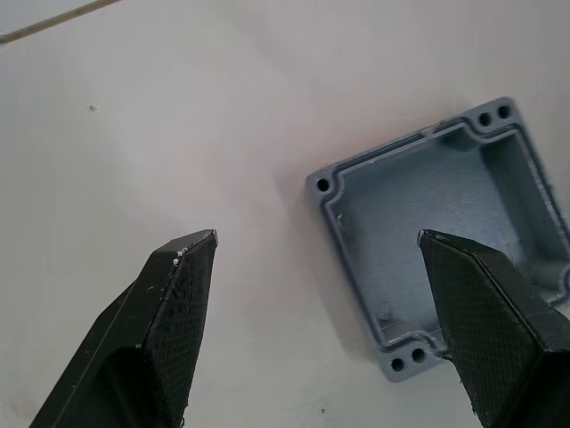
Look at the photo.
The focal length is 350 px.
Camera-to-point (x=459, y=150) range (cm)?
about 13.5 cm

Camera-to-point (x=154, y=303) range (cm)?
about 6.4 cm

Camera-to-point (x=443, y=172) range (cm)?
about 13.6 cm

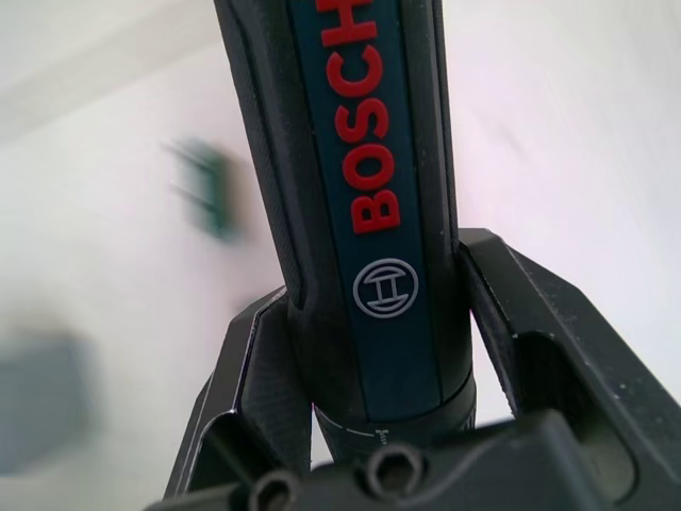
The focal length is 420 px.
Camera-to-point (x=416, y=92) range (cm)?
about 6.1 cm

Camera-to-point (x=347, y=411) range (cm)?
about 8.0 cm

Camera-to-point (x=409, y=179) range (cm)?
about 6.3 cm

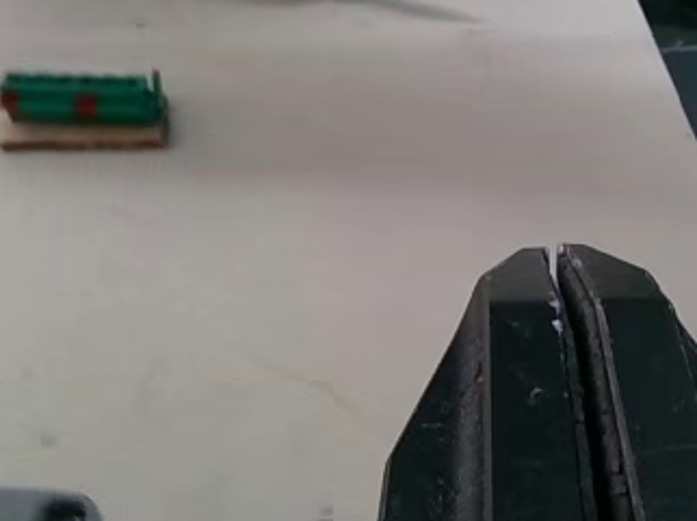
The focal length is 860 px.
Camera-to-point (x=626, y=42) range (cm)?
about 33.6 cm

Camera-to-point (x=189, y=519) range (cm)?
about 19.6 cm

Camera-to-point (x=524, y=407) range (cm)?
about 6.6 cm

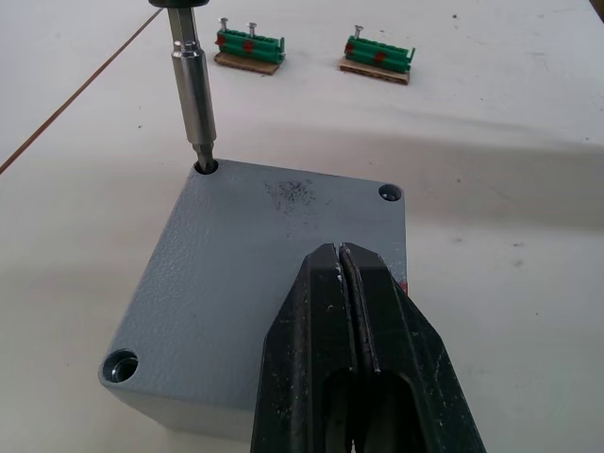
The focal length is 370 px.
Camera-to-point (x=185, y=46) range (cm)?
about 9.6 cm

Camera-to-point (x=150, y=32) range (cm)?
about 28.2 cm

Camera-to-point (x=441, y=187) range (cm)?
about 20.5 cm

